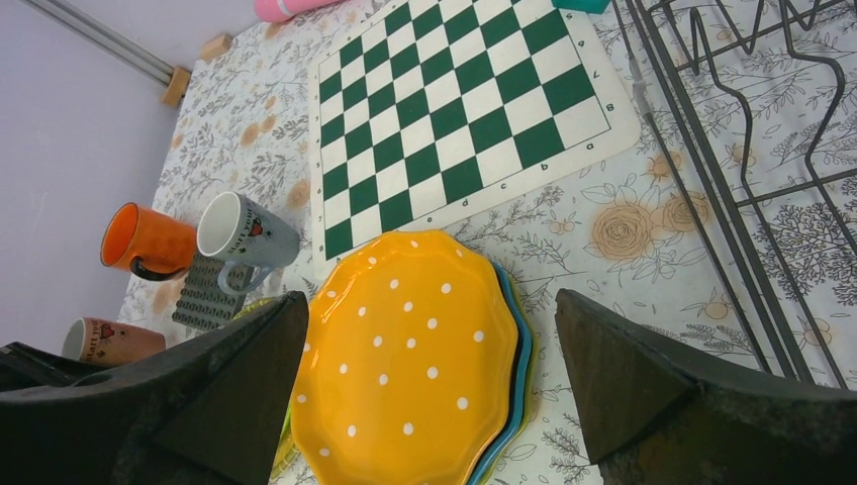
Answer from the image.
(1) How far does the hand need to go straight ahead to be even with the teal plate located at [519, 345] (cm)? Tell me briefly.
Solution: 4.6 cm ahead.
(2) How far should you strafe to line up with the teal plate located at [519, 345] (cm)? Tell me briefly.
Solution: Estimate: 5.5 cm right.
